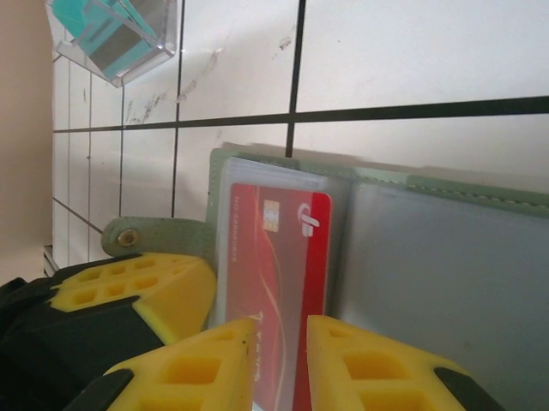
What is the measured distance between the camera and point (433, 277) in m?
0.094

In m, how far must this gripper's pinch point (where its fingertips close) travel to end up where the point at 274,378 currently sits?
0.041

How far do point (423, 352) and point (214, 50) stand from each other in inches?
6.47

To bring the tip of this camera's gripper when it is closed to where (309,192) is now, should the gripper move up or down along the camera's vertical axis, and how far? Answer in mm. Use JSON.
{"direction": "up", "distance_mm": 40}

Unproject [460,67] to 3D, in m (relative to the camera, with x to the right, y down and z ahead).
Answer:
(0.049, -0.037, 0.088)

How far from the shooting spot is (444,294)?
0.302 feet

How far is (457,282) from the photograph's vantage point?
9.0cm

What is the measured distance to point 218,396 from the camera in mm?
56

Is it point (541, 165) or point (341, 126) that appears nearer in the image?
point (541, 165)

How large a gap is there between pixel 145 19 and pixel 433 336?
0.217 m

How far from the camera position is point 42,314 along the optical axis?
0.413 ft

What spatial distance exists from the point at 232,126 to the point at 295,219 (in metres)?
0.073

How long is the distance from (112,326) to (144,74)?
0.187 metres

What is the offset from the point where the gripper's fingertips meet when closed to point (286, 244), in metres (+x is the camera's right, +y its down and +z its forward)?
(0.002, -0.022, 0.022)

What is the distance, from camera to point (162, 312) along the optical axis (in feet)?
0.427

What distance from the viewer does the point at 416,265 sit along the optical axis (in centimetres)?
9.8

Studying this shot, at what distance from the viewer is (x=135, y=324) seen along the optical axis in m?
0.126

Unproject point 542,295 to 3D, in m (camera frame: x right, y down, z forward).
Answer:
(0.061, 0.020, 0.076)

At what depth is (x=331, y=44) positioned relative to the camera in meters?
0.118

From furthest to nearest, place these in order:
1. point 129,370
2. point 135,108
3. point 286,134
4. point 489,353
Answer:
point 135,108
point 286,134
point 489,353
point 129,370

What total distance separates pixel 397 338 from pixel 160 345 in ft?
0.289

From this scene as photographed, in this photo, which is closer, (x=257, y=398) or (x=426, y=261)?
(x=426, y=261)

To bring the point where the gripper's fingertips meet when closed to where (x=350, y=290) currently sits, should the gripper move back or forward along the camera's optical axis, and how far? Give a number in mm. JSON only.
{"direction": "forward", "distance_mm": 22}

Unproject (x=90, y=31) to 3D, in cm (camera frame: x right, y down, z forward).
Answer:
(-11.7, -11.3, 21.3)

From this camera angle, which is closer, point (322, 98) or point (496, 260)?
point (496, 260)

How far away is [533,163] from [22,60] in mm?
655

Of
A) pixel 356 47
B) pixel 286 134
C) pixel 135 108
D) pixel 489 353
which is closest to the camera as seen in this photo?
pixel 489 353
